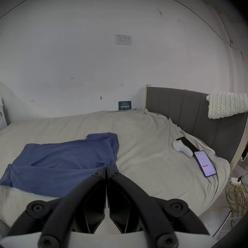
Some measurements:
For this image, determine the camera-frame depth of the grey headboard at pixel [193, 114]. Around 21.8 in.
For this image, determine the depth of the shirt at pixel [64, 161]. Around 14.5 in.
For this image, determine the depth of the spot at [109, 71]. Around 43.0 in.
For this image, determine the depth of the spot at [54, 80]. Around 36.4 in.
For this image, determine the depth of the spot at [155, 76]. Around 49.4 in.
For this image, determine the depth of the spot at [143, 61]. Around 45.1 in.
